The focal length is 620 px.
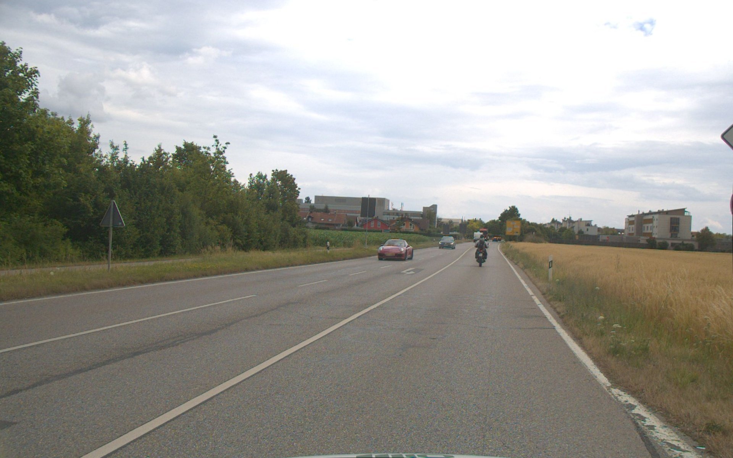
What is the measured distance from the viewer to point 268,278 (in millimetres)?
20262

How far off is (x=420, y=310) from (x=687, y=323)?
4957mm

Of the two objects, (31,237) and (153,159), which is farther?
(153,159)

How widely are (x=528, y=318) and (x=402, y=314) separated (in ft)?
7.99

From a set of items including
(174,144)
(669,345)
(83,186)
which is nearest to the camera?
(669,345)

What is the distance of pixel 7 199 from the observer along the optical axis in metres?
23.9

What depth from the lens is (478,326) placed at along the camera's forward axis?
34.8ft

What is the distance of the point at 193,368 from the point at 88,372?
3.49ft

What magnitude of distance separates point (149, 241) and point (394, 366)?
84.5 ft

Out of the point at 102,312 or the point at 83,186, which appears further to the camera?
the point at 83,186

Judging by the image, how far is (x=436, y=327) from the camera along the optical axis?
1024cm

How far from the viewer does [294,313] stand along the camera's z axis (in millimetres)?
11731

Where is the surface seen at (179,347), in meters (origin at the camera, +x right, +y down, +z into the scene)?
(-2.48, 1.50, 7.94)

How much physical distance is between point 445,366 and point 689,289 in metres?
7.66

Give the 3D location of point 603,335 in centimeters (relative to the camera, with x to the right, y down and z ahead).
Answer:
(342, 156, 915)

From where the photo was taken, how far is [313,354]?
7.67 metres

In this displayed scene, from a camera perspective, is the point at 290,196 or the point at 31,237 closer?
the point at 31,237

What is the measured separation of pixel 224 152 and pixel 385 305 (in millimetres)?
30187

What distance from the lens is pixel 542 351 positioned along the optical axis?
8.41 meters

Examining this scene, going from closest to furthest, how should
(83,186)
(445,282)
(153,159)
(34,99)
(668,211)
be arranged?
(668,211) → (445,282) → (34,99) → (83,186) → (153,159)

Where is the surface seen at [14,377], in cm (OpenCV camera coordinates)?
(-360, 146, 619)

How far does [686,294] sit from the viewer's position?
1207 cm

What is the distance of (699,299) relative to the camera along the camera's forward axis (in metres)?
11.4
